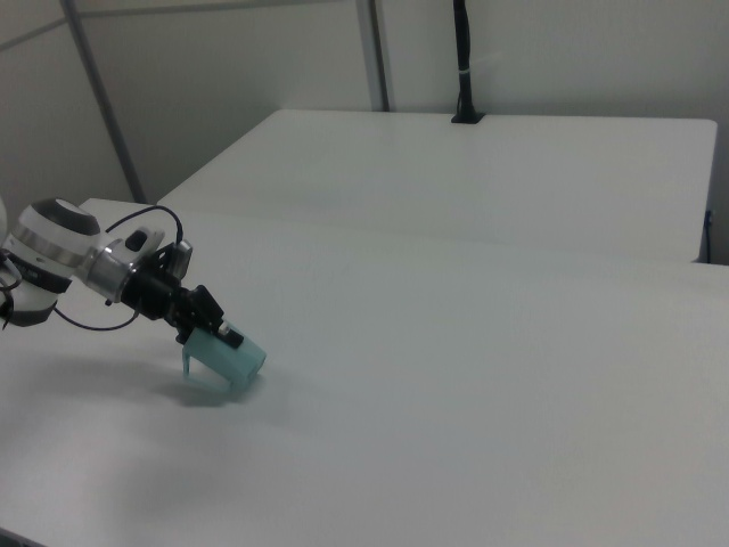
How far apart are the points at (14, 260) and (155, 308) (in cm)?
19.9
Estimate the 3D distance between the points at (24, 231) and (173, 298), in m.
0.22
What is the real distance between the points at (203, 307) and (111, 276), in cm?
14.1
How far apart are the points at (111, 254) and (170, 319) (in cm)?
12.8
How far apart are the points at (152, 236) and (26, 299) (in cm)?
19.2
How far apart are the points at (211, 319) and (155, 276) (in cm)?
10.6
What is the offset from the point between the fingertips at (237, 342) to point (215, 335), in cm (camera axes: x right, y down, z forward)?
-3.1, -1.1, -0.9
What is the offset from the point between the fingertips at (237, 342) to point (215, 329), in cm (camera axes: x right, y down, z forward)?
-3.0, -2.0, -1.2
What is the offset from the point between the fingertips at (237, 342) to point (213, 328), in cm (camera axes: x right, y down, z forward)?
-3.3, -2.2, -1.6
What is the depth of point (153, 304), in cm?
101.2
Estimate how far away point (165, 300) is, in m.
1.03
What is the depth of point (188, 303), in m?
1.02
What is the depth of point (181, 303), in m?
1.02
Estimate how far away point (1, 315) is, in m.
0.89
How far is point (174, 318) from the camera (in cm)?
104.2
